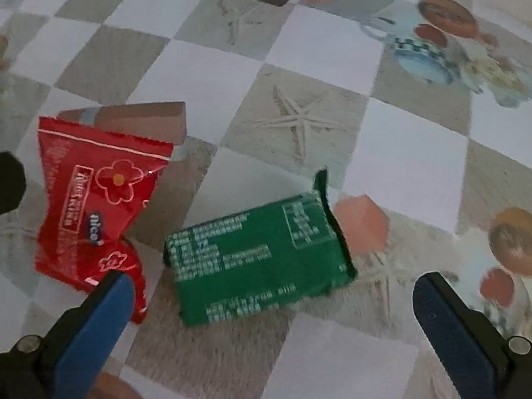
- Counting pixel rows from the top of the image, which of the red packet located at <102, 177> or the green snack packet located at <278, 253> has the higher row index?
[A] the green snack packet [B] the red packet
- [A] the green snack packet
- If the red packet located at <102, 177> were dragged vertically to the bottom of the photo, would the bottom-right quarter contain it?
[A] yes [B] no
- [B] no
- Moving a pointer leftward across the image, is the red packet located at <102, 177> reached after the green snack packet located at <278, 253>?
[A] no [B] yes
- [B] yes
